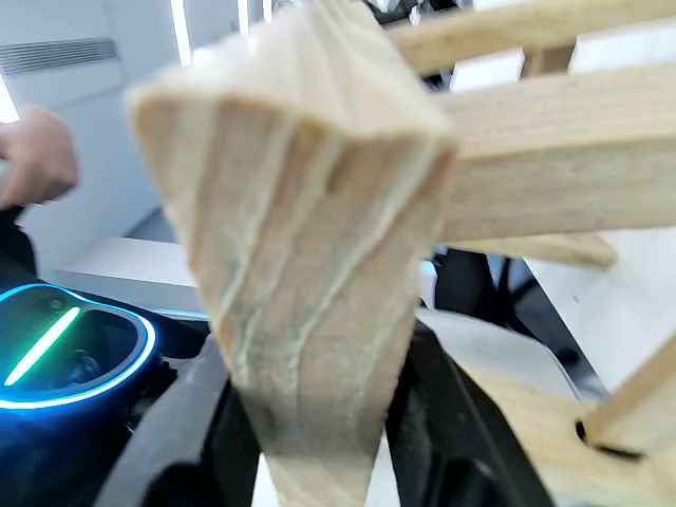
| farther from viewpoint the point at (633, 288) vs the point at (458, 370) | the point at (633, 288) |
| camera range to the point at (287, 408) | 6.4 cm |
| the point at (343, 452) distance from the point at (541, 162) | 7.1 cm |
